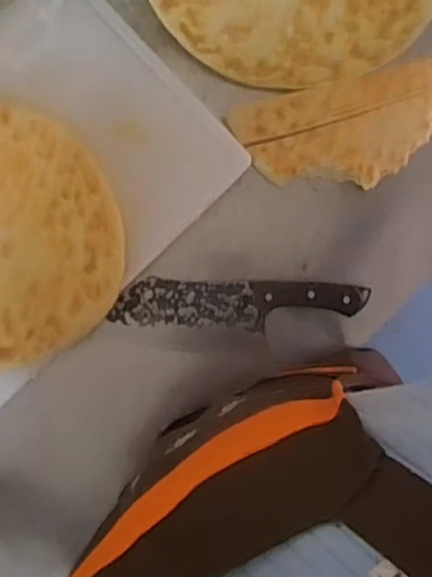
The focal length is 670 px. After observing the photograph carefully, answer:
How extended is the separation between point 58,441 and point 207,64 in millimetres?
427

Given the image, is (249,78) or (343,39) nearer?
(343,39)

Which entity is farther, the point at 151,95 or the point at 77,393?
the point at 77,393

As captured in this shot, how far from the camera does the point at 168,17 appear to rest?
0.644 metres

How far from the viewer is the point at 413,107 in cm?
69.9

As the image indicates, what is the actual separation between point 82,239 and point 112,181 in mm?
65

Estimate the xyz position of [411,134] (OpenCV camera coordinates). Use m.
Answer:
(0.208, -0.164, 0.705)

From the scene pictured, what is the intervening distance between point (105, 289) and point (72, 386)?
125 millimetres

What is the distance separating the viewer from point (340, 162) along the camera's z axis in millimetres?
709

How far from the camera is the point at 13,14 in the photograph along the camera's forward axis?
0.647 meters

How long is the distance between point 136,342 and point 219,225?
155 millimetres

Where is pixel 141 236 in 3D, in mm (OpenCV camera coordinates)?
(-74, -53, 679)

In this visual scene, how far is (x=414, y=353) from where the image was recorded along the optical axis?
726mm

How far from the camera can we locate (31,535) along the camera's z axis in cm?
72.5

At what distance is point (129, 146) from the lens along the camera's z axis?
0.663m

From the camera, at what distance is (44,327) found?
2.193ft

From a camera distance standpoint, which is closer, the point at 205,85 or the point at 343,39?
the point at 343,39

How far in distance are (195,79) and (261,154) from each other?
10.5 centimetres

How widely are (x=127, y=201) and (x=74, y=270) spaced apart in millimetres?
86

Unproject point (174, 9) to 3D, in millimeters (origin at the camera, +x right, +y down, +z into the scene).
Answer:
(-39, -262, 636)

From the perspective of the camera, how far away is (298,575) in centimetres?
26.8
